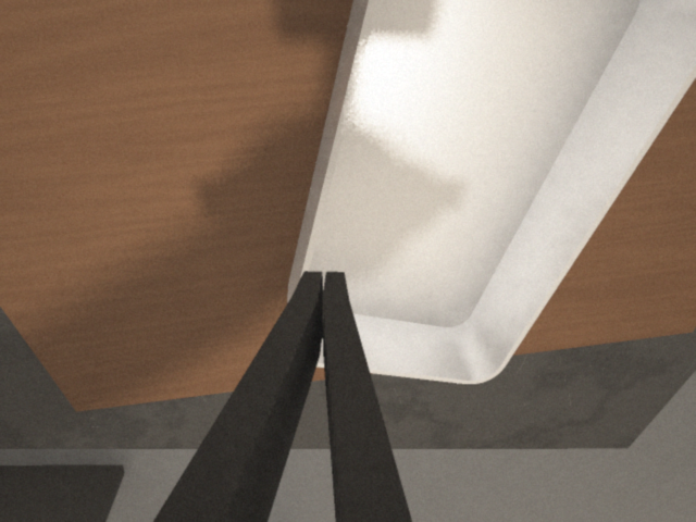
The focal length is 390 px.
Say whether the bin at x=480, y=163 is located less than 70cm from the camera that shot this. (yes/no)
Yes
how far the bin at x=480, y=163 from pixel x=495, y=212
4.2cm
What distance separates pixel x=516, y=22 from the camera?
22.4cm
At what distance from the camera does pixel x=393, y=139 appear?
25.4cm
